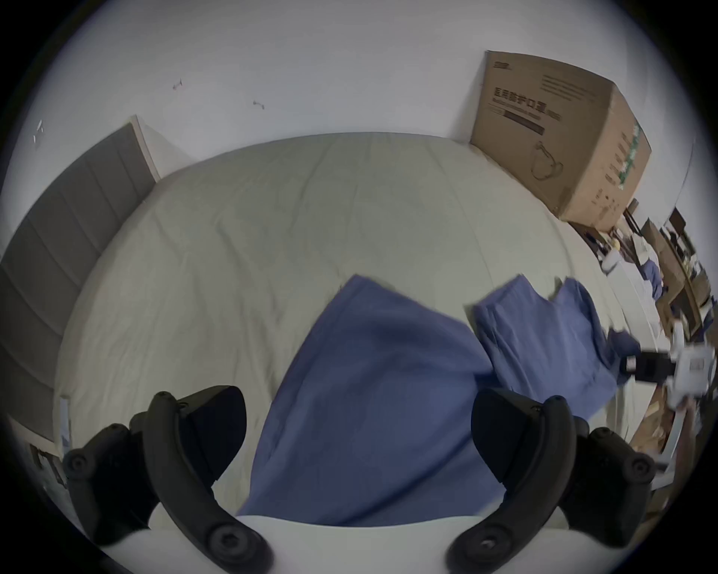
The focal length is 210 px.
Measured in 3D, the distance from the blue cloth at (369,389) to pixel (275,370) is 98 mm.
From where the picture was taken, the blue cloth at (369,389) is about 190 mm away.
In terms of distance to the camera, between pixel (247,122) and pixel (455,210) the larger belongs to pixel (247,122).
